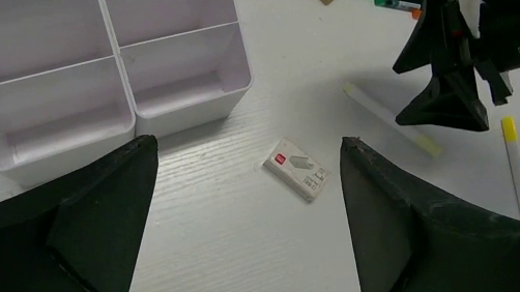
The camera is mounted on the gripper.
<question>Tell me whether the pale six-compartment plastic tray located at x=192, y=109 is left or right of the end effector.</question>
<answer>left</answer>
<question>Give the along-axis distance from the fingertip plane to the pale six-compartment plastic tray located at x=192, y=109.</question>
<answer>110 millimetres</answer>
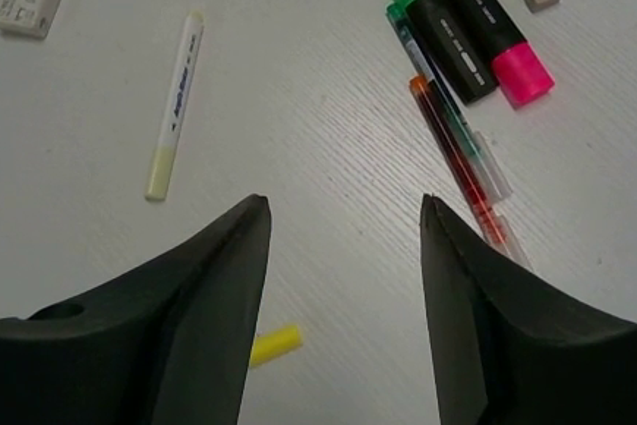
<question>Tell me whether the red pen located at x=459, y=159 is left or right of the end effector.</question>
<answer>right</answer>
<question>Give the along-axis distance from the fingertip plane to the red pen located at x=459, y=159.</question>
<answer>128 millimetres</answer>
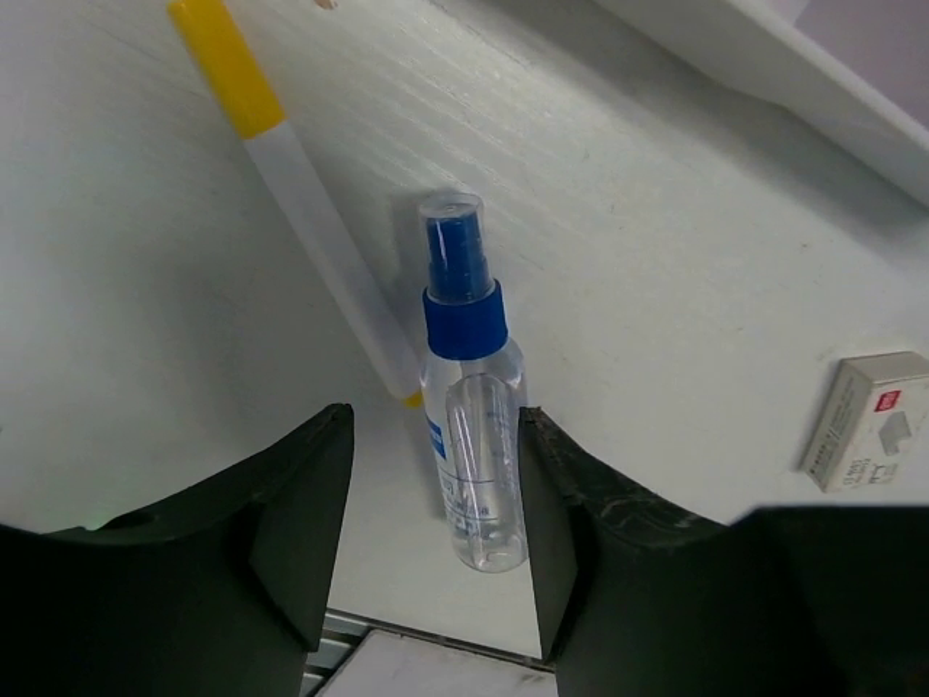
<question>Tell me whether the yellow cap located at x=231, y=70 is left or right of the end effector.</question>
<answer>left</answer>
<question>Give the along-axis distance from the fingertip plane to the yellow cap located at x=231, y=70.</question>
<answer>51 millimetres</answer>
